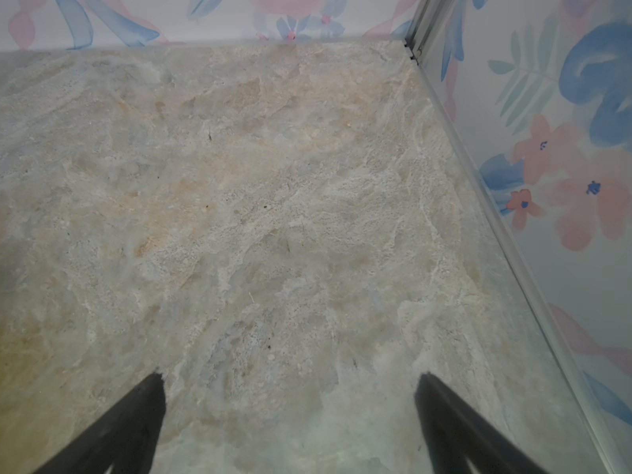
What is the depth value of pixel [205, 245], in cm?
approximately 26.3 cm
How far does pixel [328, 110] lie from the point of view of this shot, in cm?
approximately 36.0 cm
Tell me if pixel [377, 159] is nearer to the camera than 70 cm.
yep
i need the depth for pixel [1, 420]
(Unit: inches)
approximately 7.2 in
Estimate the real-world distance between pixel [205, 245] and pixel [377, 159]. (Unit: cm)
approximately 22.5 cm
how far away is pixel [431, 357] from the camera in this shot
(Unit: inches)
approximately 10.2 in
